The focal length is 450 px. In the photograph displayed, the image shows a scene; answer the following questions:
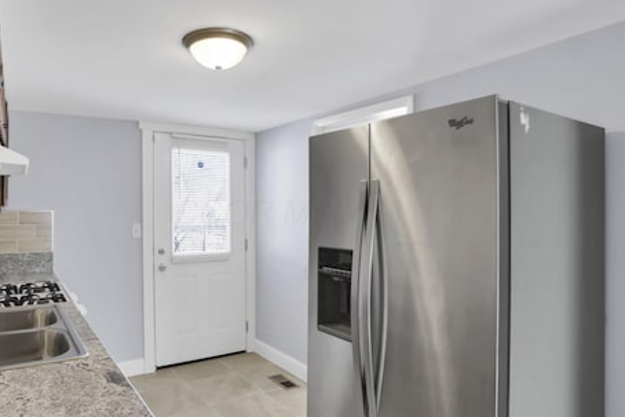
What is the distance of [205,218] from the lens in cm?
406

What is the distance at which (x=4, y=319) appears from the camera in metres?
1.67

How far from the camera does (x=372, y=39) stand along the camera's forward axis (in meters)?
2.05

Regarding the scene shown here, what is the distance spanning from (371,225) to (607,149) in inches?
42.4

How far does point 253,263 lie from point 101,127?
73.8 inches

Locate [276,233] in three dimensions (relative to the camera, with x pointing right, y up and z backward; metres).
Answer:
(-0.34, -0.23, -4.05)

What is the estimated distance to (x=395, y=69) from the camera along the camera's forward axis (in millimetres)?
2497

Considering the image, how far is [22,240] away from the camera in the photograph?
8.91ft

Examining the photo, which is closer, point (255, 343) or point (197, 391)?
point (197, 391)

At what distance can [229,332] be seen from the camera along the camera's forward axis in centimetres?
424

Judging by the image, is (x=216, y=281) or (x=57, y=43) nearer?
(x=57, y=43)

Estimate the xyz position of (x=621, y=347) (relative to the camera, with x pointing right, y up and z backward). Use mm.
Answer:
(1242, -567, -1962)

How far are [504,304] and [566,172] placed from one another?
0.63 m

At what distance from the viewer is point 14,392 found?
3.17 ft

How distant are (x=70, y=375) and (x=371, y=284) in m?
1.12

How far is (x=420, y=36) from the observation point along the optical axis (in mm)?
2037

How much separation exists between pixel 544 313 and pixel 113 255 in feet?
10.2

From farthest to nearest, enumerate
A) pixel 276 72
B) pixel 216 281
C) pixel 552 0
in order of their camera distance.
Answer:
pixel 216 281, pixel 276 72, pixel 552 0

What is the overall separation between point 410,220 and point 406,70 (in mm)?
1150

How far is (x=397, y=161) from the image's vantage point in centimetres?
176

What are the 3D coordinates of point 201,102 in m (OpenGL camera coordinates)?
(-0.79, 0.75, -3.10)

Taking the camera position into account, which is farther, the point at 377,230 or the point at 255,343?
the point at 255,343

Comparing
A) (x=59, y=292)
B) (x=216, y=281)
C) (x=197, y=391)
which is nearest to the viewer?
(x=59, y=292)
